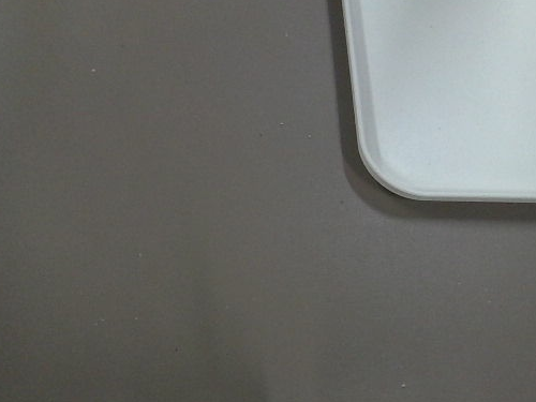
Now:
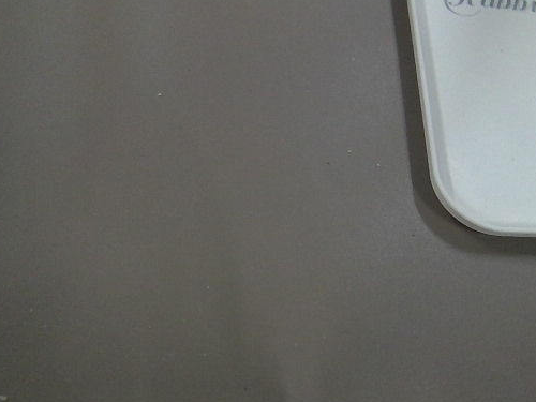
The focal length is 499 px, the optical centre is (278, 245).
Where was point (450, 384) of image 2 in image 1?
[375, 340]
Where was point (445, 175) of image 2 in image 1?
[373, 144]
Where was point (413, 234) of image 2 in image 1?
[341, 201]
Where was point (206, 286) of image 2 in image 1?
[138, 254]
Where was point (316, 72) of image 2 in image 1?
[250, 47]
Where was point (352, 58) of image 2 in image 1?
[285, 34]
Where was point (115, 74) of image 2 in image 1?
[48, 50]
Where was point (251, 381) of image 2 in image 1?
[181, 342]
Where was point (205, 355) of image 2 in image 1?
[136, 319]
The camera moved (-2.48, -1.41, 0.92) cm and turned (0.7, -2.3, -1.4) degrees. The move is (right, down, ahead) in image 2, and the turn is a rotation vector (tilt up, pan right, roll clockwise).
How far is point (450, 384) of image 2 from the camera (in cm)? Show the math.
In image 1: (375, 340)
Lens distortion: small
Without the rotation = (375, 340) rotated by (-0.7, 2.3, 1.4) degrees = (394, 350)
Shift in x = 394 - 450 = -56 px
Pixels from centre = 394 - 278 = 116 px
Depth = (focal length * move right - pixels from centre * move ahead) / shift = (499 * (-2.48) - 116 * 0.92) / (-56) = (-1237.52 - 106.72) / (-56) = -1344.24 / (-56) = 24.0 cm
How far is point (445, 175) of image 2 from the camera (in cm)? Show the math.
In image 1: (373, 144)
Lens distortion: small
Without the rotation = (373, 144) rotated by (-0.7, 2.3, 1.4) degrees = (396, 152)
Shift in x = 396 - 445 = -49 px
Pixels from centre = 396 - 278 = 118 px
Depth = (focal length * move right - pixels from centre * move ahead) / shift = (499 * (-2.48) - 118 * 0.92) / (-49) = (-1237.52 - 108.56) / (-49) = -1346.08 / (-49) = 27.5 cm
